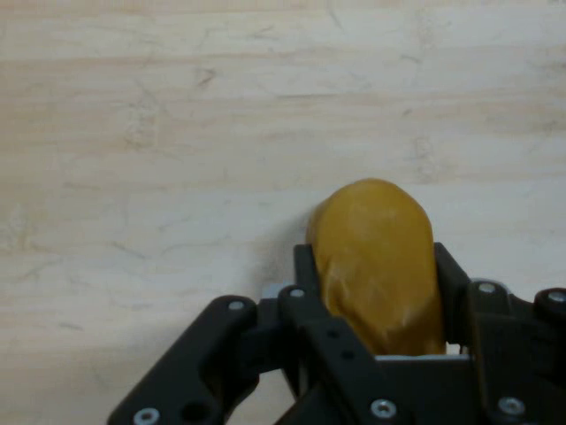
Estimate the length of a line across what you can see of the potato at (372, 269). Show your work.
Physical span ≈ 3.8 cm
Endpoints: (318, 276), (435, 262)
Span in pixels = √((435 - 318)² + (276 - 262)²) = 118 px
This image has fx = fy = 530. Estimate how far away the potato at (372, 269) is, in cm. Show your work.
Distance = focal length · physical span / span in pixels = 530 · 3.8 / 118 = 17.1 cm
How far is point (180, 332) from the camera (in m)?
0.205
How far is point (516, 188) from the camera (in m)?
0.228
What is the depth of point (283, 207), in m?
0.220
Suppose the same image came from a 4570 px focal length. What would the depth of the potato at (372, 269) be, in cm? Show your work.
Distance = focal length · physical span / span in pixels = 4570 · 3.8 / 118 = 147.2 cm
